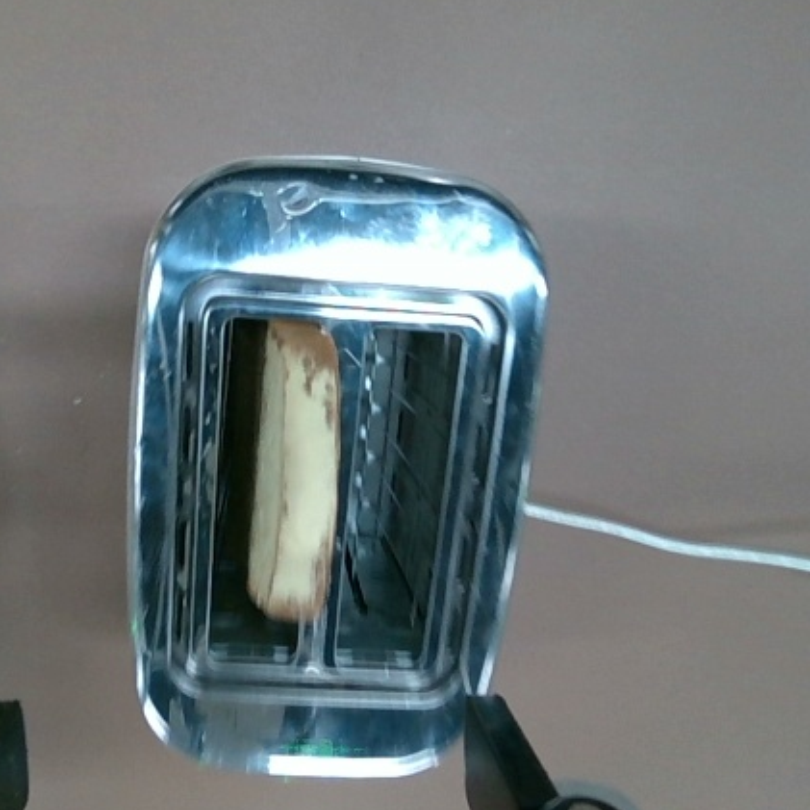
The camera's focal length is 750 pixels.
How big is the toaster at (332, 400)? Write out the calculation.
Physical size ≈ 24.9 cm
Endpoints: (297, 774), (356, 160)
Size in pixels = √((356 − 297)² + (774 − 160)²) = 617 px
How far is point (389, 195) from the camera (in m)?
0.26
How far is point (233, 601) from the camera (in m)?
0.33
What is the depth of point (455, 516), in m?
0.30
